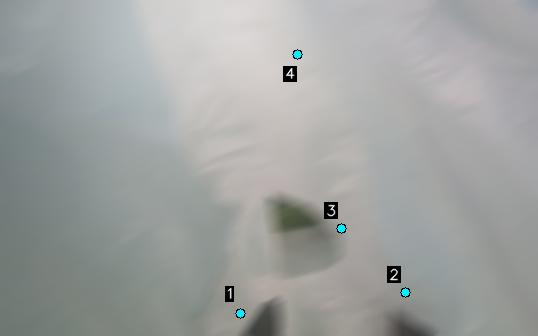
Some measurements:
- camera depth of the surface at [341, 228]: 7.9 centimeters
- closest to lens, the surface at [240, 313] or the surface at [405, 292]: The surface at [405, 292]
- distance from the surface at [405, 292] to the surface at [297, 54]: 6.8 centimeters
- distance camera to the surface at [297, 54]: 6.3 centimeters
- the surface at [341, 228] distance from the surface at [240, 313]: 16.2 centimeters
